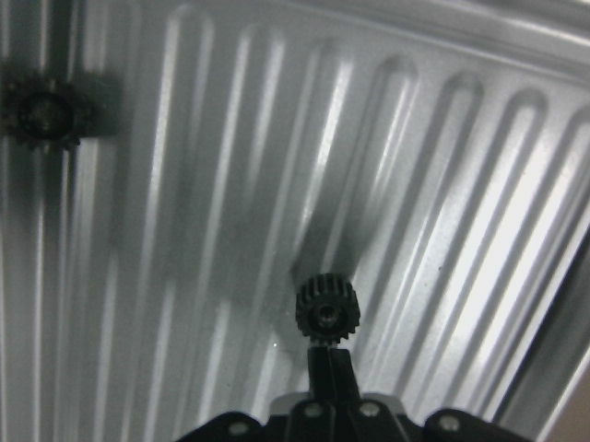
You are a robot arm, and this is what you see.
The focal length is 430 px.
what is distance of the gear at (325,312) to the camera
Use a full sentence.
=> The camera is separated from the gear at (325,312) by 14.7 centimetres.
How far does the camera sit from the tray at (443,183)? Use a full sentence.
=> From where the picture was taken, the tray at (443,183) is about 13.7 centimetres away.
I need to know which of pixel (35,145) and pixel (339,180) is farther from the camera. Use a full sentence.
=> When pixel (35,145) and pixel (339,180) are compared by camera distance, the farther is pixel (339,180).
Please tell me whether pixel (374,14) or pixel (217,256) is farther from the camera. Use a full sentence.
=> Ranking pixel (374,14) and pixel (217,256) by depth, the farther comes out as pixel (217,256).
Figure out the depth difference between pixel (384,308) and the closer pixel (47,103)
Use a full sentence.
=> Relative to pixel (47,103), pixel (384,308) is further back by 3.9 centimetres.
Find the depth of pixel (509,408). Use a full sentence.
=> Seen from the camera, pixel (509,408) lies at a depth of 16.9 centimetres.
